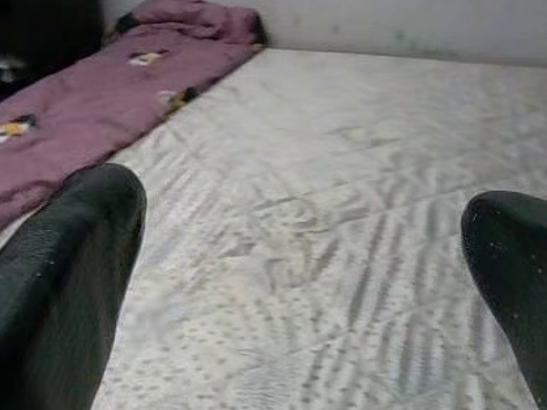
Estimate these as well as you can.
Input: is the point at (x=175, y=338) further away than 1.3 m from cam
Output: no
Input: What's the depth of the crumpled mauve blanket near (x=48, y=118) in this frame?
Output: 1.113 m
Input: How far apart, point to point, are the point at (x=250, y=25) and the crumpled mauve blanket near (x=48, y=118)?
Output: 0.617 m
